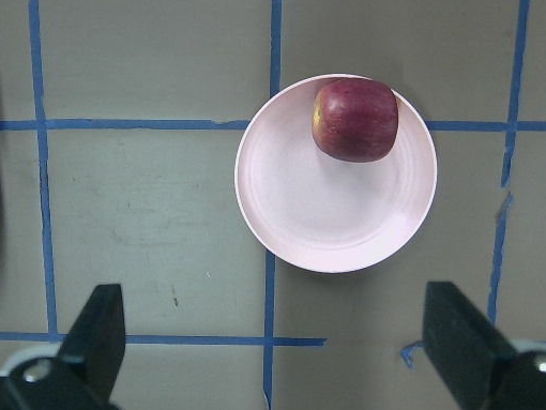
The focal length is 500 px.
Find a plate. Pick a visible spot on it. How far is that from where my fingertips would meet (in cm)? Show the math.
Where the fingertips would meet: pixel (272, 295), depth: about 15.9 cm
Plate: pixel (335, 225), depth: about 52.3 cm
Ahead = object depth - fingertip depth = 52.3 - 15.9 = 36.4 cm
Right of the fingertips: about 9.2 cm
Down from the fingertips: about 1.5 cm
Distance = sqrt(ahead^2 + right^2 + down^2) = sqrt(36.4^2 + 9.2^2 + 1.5^2) = 37.6 cm
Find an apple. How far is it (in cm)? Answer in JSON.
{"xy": [353, 119], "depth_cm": 42.9}
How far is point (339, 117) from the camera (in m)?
0.431
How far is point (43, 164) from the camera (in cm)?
52.4
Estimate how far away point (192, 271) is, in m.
0.541
